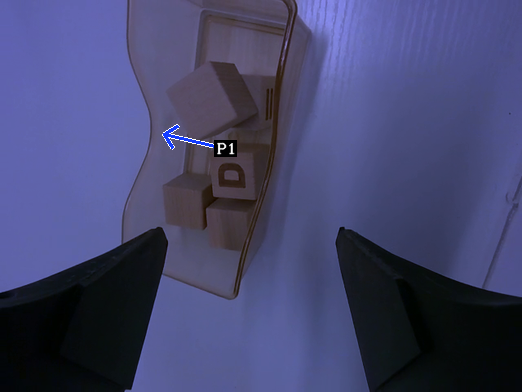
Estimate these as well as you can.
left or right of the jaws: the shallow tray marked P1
Left.

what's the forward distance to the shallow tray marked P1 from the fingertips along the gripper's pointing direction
10.8 cm.

